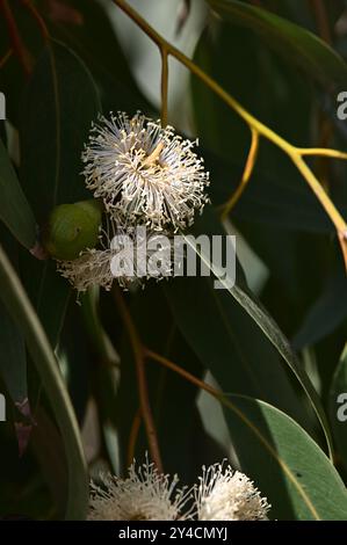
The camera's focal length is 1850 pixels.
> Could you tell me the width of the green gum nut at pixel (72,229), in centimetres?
about 1.3 centimetres
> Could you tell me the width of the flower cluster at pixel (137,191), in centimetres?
about 2.9 centimetres
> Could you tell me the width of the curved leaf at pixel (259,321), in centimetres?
about 2.0 centimetres
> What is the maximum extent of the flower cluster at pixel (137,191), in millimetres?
about 42 millimetres
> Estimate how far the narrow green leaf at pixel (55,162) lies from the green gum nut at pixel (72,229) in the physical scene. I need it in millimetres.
about 40 millimetres
